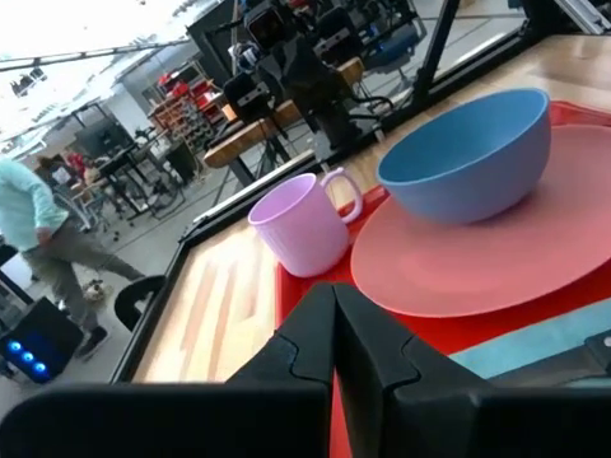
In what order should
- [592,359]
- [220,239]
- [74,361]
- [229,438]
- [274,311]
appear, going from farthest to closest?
[74,361] > [220,239] > [274,311] > [592,359] > [229,438]

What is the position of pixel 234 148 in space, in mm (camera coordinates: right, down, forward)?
(-312, -355, 1816)

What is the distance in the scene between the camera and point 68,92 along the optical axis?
483.9 centimetres

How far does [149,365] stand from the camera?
20.14 inches

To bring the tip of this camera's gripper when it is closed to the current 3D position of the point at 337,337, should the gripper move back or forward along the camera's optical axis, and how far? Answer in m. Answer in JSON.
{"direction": "back", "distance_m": 0.025}

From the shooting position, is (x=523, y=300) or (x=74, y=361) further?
(x=74, y=361)

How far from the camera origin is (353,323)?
0.08 meters

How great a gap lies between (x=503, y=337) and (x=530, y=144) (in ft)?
0.48

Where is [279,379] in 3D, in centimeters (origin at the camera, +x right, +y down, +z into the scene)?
(-0.4, 2.1, 5.8)

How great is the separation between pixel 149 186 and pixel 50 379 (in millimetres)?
2773

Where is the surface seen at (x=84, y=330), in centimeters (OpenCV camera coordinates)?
(-186.9, 85.7, 343.1)

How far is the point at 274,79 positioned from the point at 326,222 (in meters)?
0.21

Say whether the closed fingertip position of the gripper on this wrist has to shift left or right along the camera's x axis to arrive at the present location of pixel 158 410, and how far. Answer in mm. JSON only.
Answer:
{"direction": "left", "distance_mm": 21}

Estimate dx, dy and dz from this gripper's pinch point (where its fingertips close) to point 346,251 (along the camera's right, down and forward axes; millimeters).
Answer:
(38, 5, 354)

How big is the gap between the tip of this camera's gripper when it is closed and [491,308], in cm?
19.9

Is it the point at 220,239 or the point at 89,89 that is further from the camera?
the point at 89,89

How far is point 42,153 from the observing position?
488.3cm

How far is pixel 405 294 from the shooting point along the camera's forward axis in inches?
13.38

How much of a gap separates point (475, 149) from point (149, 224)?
5.34m

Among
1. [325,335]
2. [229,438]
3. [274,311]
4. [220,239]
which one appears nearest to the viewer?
[229,438]

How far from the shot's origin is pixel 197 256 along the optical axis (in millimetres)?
759

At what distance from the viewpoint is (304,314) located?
8.3cm

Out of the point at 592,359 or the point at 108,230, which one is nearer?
the point at 592,359

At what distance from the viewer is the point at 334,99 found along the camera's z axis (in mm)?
703

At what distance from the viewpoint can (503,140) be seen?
15.76 inches

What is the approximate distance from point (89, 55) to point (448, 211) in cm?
557.8

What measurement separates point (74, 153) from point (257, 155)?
3.80 m
